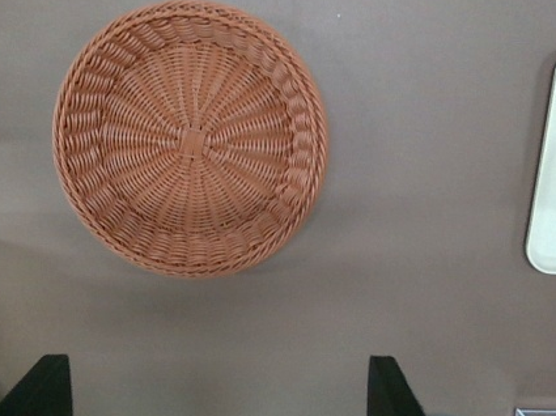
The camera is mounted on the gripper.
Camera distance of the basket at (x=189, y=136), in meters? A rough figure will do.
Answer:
about 0.57 m
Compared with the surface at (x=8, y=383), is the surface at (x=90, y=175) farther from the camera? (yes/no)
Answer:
no
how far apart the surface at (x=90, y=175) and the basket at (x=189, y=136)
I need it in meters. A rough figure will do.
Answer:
about 0.12 m
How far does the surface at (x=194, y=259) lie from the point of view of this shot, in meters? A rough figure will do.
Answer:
about 0.57 m
